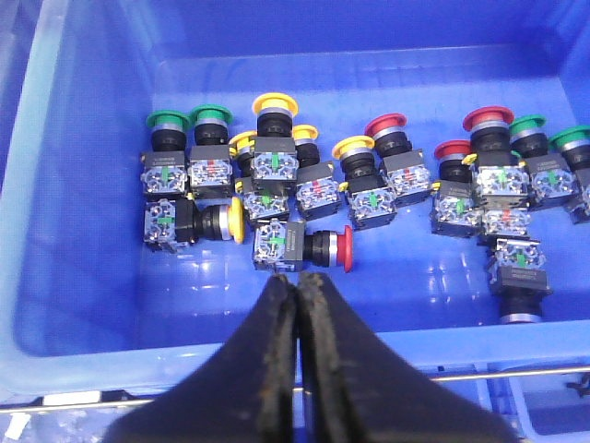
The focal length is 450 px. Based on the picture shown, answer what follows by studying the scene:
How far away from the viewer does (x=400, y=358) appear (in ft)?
0.241

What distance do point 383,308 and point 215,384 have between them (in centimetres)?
31.2

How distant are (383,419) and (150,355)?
0.158m

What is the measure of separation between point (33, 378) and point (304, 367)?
14.9 cm

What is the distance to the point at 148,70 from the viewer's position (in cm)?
42.1

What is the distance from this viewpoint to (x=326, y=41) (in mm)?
439

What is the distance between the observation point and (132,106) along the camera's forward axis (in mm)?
369

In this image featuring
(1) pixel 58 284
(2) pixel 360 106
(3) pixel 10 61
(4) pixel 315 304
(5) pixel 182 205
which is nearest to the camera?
(4) pixel 315 304

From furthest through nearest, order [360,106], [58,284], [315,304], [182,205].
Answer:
[360,106] > [182,205] > [58,284] > [315,304]

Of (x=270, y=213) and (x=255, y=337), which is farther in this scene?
(x=270, y=213)

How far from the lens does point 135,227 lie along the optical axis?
35.5 cm

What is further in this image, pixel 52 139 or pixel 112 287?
pixel 112 287

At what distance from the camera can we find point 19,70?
11.75 inches

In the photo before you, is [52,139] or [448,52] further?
[448,52]

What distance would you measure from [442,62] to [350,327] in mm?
428

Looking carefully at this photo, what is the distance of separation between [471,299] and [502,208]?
76 mm

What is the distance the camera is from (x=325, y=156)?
0.409 meters

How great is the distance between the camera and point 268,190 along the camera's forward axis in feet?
1.169

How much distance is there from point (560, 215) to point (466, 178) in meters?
0.089

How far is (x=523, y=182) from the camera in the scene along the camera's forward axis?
341 millimetres

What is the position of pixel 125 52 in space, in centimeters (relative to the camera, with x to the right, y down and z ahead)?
(-13.4, -11.9, 36.2)

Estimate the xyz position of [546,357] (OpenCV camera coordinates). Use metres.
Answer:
(0.106, 0.065, 0.193)

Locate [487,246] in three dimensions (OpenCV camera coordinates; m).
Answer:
(0.156, 0.036, 0.374)
